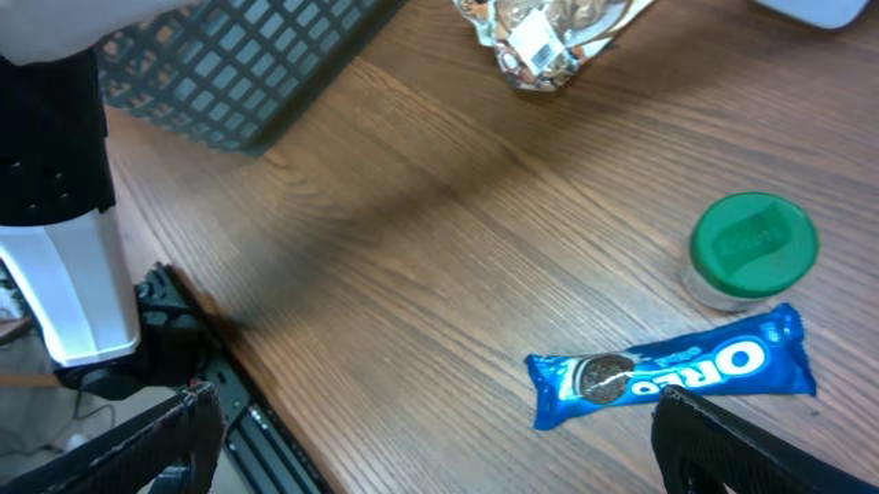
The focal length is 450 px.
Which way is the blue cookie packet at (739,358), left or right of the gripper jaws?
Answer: right
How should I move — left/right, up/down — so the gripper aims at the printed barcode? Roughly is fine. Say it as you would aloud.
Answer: right one hundred two millimetres; up fifty-eight millimetres
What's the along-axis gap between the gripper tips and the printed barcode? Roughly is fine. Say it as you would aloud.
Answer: four hundred two millimetres
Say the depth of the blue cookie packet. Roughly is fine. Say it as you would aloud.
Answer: two hundred ninety-seven millimetres
